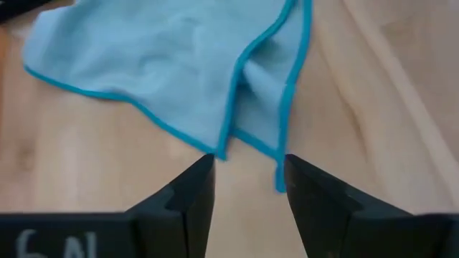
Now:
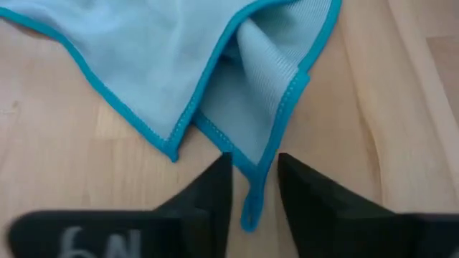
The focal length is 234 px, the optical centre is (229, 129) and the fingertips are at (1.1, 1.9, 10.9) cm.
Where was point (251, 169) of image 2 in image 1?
[274, 154]
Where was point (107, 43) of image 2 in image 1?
[160, 95]
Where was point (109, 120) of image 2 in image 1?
[176, 144]
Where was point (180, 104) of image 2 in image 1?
[218, 123]
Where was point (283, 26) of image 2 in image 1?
[274, 48]
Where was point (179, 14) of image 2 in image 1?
[201, 63]
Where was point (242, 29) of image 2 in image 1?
[245, 67]
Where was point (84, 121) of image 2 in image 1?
[160, 149]
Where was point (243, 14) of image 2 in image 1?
[243, 58]
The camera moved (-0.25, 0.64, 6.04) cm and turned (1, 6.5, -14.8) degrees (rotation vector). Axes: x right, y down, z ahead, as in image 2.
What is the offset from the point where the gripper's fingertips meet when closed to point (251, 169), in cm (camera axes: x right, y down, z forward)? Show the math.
In image 1: (274, 154)
Lens distortion: small, but the parallax is too slight for a reliable depth
Depth ≈ 11.0 cm
Right of the camera = (x - centre x) × depth / focal length = (251 - 229) × 11.0 / 234 = 1.0 cm
Down from the camera = (y - centre y) × depth / focal length = (169 - 129) × 11.0 / 234 = 1.9 cm
From the fingertips = (right, down, depth) - fingertips = (1.0, 1.9, 11.0) - (1.1, 1.9, 10.9) = (-0.1, 0.0, 0.1) cm
Between the fingers? yes
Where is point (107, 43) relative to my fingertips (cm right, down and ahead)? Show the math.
In image 1: (160, 95)
Lens distortion: small
Corrected for the turn = (160, 95) rotated by (-1, -6.5, 14.8) degrees = (142, 77)
Shift in x = 142 - 107 = 35 px
Pixels from centre = 142 - 229 = -87 px
Depth = (focal length × move right - pixels from centre × move ahead) / shift = (234 × (-0.25) - (-87) × 6.04) / 35 = (-58.5 - (-525.48)) / 35 = 466.98 / 35 = 13.3 cm
Right of the camera ≈ -7.1 cm
Down from the camera ≈ -5.0 cm
From the fingertips = (right, down, depth) - fingertips = (-7.1, -5.0, 13.3) - (1.1, 1.9, 10.9) = (-8.2, -6.9, 2.4) cm
Between the fingers? no
